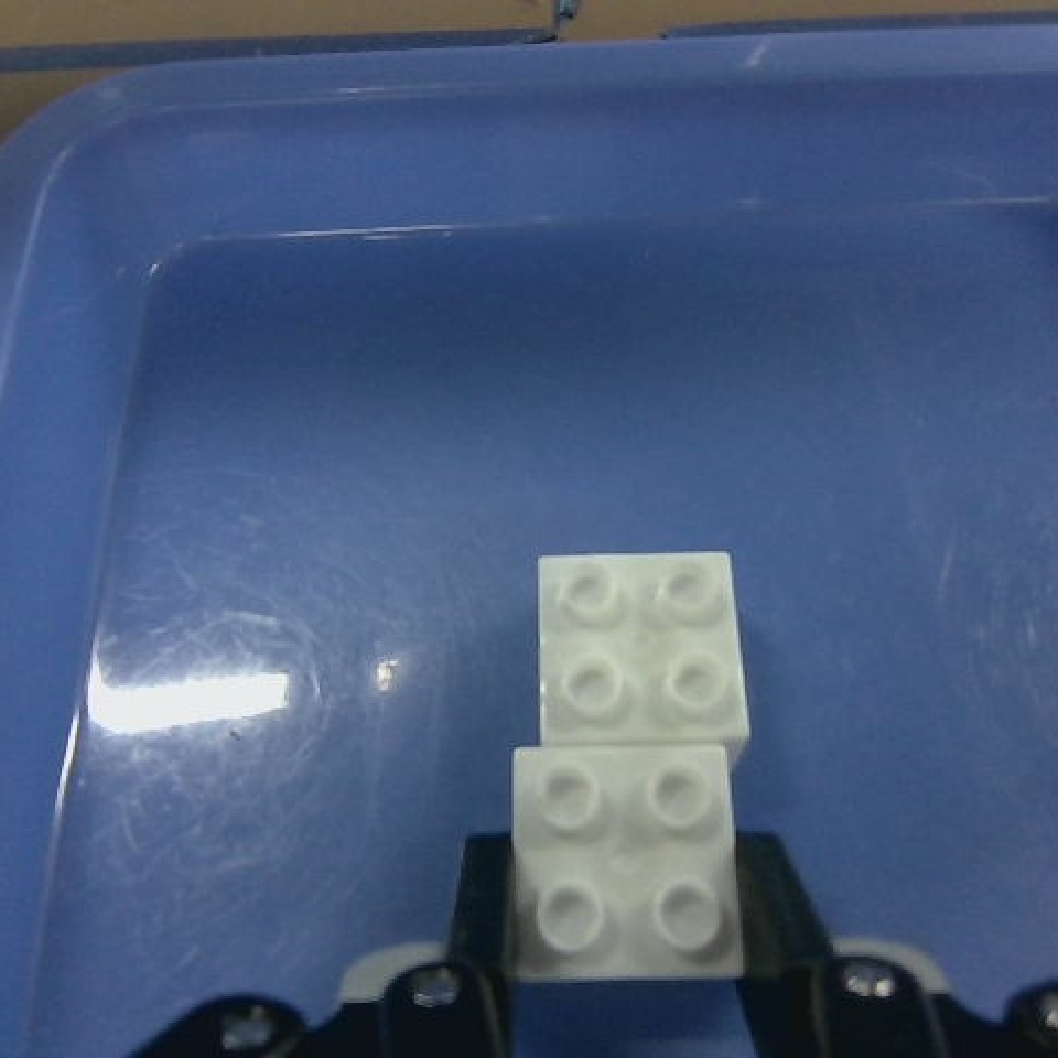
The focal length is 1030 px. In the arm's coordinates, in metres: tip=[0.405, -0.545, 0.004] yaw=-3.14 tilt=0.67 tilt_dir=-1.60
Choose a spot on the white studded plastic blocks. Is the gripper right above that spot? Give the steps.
White studded plastic blocks: pixel (633, 759)
Spot straight below the gripper: (622, 898)
Error right in the image ≈ 0.002 m
Error up in the image ≈ 0.016 m
Image right, in the arm's axes = (cos(yaw), sin(yaw)) = (cos(-3.14), sin(-3.14)) = (-1.000, -0.002)
Image up, in the arm's axes = (-sin(yaw), cos(yaw)) = (0.002, -1.000)
Move = error right × image right + error up × image up = 0.002 × (-1.000, -0.002) + 0.016 × (0.002, -1.000) = (-0.002, -0.016) m
Target = tip + move = (0.405, -0.545) + (-0.002, -0.016) = (0.403, -0.561) m
Distance to move = √((-0.002)² + (-0.016)²) = 0.016 m
Lined up (within 0.02 m)? 0.016 < 0.02, so yes
